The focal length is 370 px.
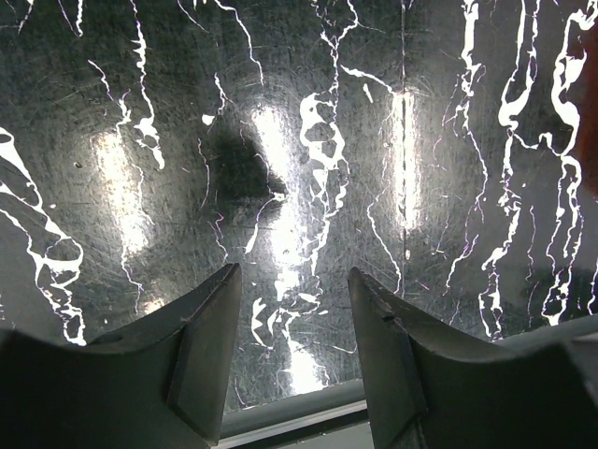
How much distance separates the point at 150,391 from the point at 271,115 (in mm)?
164

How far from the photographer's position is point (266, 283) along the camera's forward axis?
0.230 m

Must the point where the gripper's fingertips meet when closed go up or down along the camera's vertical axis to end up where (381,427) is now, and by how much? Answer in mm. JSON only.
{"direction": "down", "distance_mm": 32}

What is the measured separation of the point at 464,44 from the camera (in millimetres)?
211

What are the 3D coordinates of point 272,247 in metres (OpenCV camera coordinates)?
(-0.017, 0.012, 0.223)

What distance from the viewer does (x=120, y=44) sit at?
17.2 centimetres

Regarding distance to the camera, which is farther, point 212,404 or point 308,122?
point 308,122

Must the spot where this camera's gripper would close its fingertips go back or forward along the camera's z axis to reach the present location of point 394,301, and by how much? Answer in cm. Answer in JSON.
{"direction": "back", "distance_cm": 4.7}

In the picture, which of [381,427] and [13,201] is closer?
[381,427]

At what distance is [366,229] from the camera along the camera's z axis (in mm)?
234

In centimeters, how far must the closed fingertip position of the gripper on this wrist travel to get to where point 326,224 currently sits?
8.2

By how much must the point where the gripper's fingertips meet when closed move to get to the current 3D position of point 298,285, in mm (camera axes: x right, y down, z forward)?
(1, 18, 86)

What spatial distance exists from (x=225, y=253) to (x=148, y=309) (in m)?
0.057

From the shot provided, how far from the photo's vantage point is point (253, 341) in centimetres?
24.1

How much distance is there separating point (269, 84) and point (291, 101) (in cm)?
1.5

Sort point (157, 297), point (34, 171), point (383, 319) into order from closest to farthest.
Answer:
point (383, 319) → point (34, 171) → point (157, 297)

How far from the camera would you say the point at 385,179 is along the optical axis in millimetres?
226

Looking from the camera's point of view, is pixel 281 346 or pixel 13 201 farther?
pixel 281 346

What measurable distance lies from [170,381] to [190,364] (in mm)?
11

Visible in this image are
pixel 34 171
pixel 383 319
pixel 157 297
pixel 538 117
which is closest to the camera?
pixel 383 319

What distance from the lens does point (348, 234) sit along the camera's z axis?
0.232 m

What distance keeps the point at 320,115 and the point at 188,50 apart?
76 millimetres

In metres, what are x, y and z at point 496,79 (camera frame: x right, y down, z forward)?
(0.121, -0.092, 0.223)

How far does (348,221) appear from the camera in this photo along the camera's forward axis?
22.9 cm

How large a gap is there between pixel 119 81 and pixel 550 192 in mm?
285

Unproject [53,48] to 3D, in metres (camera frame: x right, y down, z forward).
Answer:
(-0.114, -0.083, 0.167)

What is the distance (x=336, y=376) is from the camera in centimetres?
26.6
